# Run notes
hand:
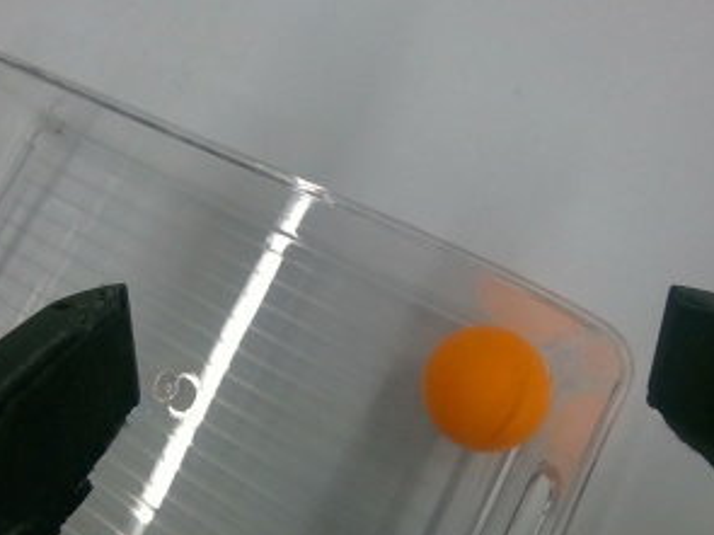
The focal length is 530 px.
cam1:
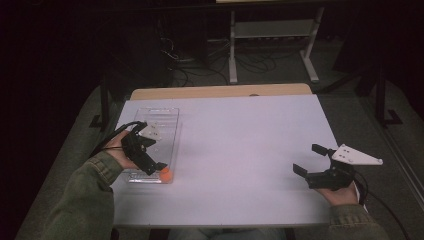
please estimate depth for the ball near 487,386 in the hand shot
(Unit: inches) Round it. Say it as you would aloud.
Six inches

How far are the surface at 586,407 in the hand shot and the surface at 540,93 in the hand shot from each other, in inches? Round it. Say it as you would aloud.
Five inches

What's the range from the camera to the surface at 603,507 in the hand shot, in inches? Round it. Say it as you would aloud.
Seven inches

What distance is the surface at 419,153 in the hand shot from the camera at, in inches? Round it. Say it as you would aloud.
Nine inches

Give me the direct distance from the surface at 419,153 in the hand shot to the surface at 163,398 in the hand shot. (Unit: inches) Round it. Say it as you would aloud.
Six inches

